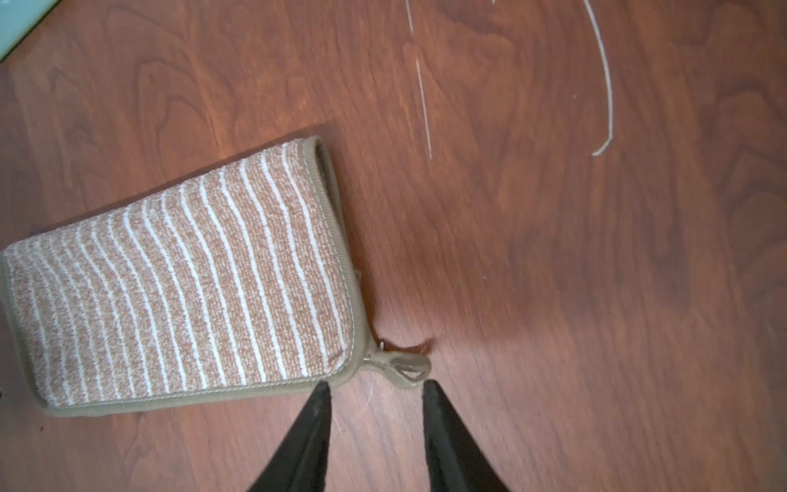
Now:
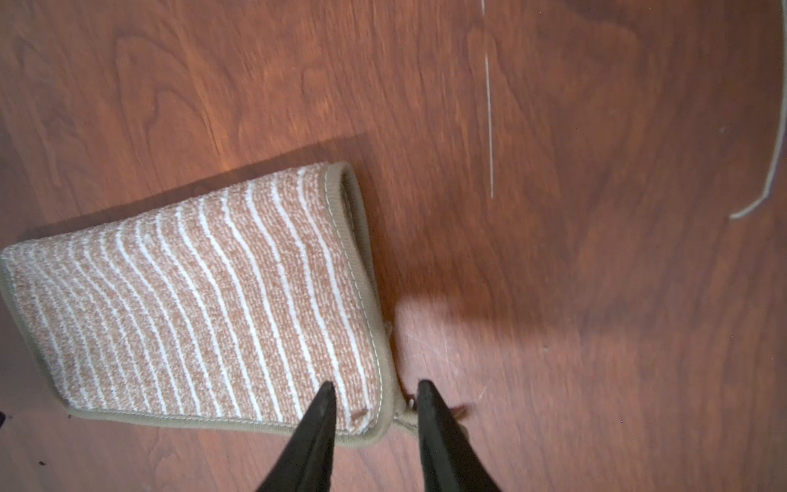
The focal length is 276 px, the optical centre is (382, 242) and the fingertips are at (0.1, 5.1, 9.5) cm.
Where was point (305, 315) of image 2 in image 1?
[287, 269]
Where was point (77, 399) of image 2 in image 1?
[58, 394]
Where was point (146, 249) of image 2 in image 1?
[150, 224]
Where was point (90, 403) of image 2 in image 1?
[71, 398]
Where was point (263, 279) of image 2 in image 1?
[252, 242]
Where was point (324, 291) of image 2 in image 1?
[303, 244]
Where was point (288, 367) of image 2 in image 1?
[272, 322]
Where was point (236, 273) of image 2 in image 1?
[228, 239]
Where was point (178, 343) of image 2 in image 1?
[169, 317]
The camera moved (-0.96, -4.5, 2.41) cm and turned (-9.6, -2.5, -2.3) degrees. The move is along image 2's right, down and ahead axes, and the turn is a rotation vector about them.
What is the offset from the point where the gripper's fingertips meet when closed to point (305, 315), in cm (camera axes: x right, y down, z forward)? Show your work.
Same point in image 1: (287, 269)
Lens distortion: small
Corrected for the turn = (287, 269) rotated by (9.6, 2.5, 2.3) degrees = (300, 219)
Disparity in y = 219 - 315 = -96 px
Pixels from centre = 219 - 242 = -23 px
Depth = (focal length × move down - pixels from centre × move ahead) / disparity = (276 × (-4.5) - (-23) × 2.41) / (-96) = (-1242 - (-55.43)) / (-96) = -1186.57 / (-96) = 12.4 cm
Right of the camera ≈ -3.4 cm
Down from the camera ≈ 3.0 cm
From the fingertips = (right, down, depth) - fingertips = (-3.4, 3.0, 12.4) - (0.1, 5.1, 9.5) = (-3.5, -2.1, 2.9) cm
Between the fingers? no
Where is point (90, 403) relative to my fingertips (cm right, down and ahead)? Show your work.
Same point in image 1: (71, 398)
Lens distortion: small
Corrected for the turn = (71, 398) rotated by (9.6, 2.5, 2.3) degrees = (112, 326)
Disparity in y = 326 - 403 = -77 px
Pixels from centre = 326 - 242 = 84 px
Depth = (focal length × move down - pixels from centre × move ahead) / disparity = (276 × (-4.5) - 84 × 2.41) / (-77) = (-1242 - 202.44) / (-77) = -1444.44 / (-77) = 18.8 cm
Right of the camera ≈ -19.9 cm
Down from the camera ≈ 10.3 cm
From the fingertips = (right, down, depth) - fingertips = (-19.9, 10.3, 18.8) - (0.1, 5.1, 9.5) = (-20.0, 5.2, 9.3) cm
Between the fingers? no
